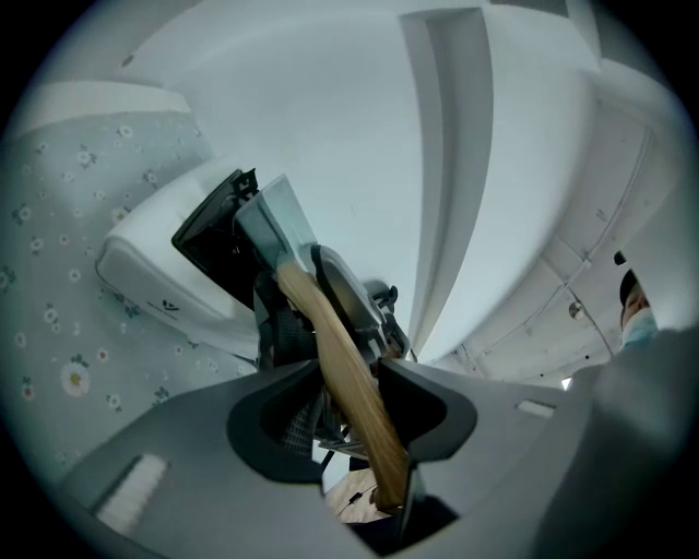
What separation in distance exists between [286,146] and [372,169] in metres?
0.250

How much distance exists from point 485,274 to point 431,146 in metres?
0.876

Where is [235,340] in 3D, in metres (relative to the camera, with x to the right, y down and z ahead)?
(-0.112, 0.061, 0.140)

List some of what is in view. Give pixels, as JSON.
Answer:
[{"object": "wooden handle", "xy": [328, 334]}]

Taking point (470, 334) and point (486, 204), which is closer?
point (486, 204)

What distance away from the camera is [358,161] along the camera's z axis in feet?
1.337

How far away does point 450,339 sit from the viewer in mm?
2075

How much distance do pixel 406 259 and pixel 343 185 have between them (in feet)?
1.568

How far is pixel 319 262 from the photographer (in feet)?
0.374

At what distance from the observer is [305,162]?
1.222ft

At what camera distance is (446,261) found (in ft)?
2.612

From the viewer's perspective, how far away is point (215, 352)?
151 mm

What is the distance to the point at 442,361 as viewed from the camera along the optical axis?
11.614 feet

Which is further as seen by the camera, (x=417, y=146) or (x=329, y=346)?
(x=417, y=146)

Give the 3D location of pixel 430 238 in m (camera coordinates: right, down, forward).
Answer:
(0.391, -0.192, 0.718)

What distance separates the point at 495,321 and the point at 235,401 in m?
3.322

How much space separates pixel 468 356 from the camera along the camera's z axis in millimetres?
3129

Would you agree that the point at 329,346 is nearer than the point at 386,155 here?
Yes
